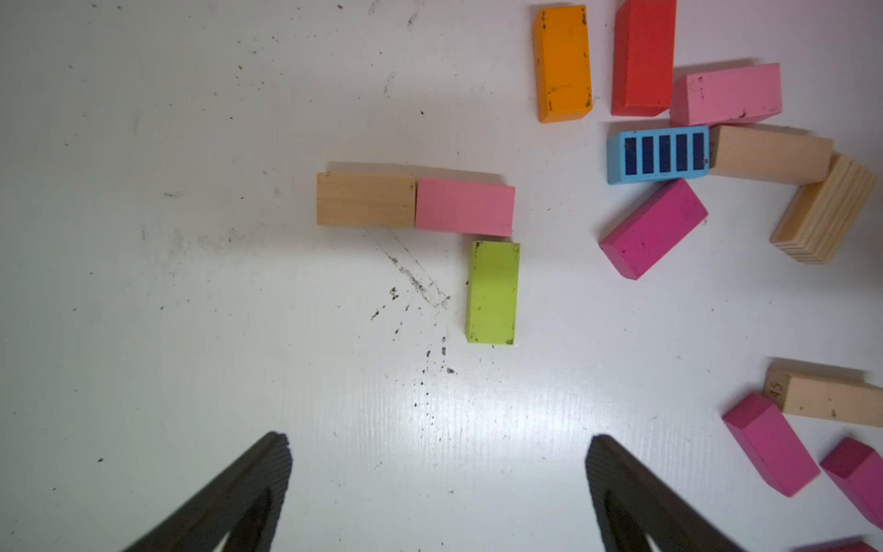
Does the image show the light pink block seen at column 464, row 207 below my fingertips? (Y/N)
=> N
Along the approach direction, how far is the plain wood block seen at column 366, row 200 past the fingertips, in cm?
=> 12.0
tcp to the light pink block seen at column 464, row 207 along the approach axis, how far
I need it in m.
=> 0.120
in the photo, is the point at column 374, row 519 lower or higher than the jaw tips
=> lower
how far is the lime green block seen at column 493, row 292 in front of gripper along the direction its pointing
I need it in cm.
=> 10.2
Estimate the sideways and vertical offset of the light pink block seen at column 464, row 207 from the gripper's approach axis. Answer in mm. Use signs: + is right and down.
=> (+15, -38)
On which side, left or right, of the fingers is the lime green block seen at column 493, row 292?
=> right
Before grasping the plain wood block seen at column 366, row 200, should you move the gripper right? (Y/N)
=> N
